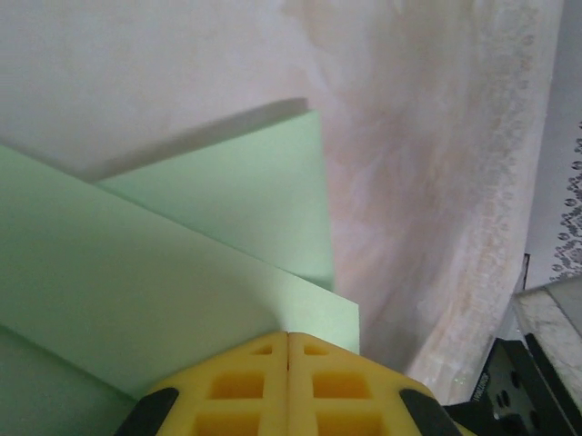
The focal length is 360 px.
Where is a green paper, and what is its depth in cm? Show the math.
Location: (125, 292)
Edges: (116, 387), (187, 229)
Span in the image = sqrt((187 - 116)^2 + (387 - 229)^2) = 173 px
Physical span: about 3.0 cm
Depth = focal length * physical span / span in the image = 360 * 3.0 / 173 = 6.2 cm
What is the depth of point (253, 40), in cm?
7.6
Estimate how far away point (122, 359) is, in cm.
6.2
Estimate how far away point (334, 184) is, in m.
0.11
